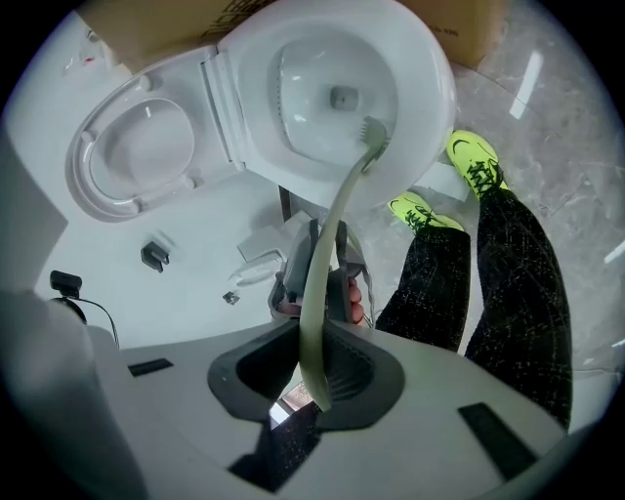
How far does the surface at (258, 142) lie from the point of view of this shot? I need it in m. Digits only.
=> 0.331
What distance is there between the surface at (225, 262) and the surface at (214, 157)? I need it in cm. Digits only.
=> 104.5
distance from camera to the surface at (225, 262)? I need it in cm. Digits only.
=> 121.0
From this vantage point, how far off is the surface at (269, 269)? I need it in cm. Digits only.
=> 113.0
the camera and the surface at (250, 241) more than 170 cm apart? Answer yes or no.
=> no
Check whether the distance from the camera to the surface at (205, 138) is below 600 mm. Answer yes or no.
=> yes
